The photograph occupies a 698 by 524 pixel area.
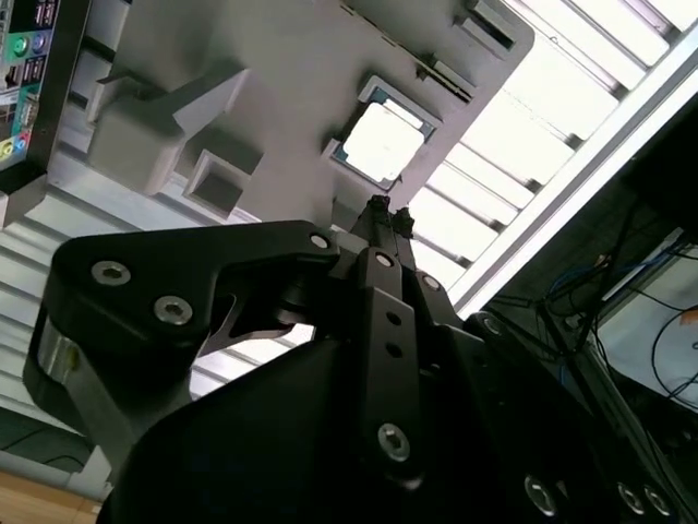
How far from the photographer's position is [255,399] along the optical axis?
0.068 metres

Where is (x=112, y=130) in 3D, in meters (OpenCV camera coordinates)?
(-0.086, -0.048, 0.158)

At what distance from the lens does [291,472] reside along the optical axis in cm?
6.0

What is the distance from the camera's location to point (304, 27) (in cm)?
26.3

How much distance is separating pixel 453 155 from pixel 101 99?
22.9 cm

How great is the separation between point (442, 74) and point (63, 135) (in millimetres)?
268

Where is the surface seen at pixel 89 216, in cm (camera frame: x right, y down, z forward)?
(-20.6, -3.5, 34.4)

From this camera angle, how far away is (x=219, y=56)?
0.274 metres

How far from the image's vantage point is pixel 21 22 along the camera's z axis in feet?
0.753

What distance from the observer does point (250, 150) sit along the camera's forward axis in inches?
11.98

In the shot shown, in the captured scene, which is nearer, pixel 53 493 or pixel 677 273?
pixel 53 493

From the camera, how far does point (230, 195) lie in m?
0.307

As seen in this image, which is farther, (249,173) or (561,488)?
(249,173)

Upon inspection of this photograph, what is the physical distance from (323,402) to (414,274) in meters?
0.064

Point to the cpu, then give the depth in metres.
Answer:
[385, 139], 0.284 metres

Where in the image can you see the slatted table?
(588, 67)

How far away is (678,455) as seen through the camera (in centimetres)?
165.0

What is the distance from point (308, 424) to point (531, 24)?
28.9 centimetres

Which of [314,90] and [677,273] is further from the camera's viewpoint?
[677,273]
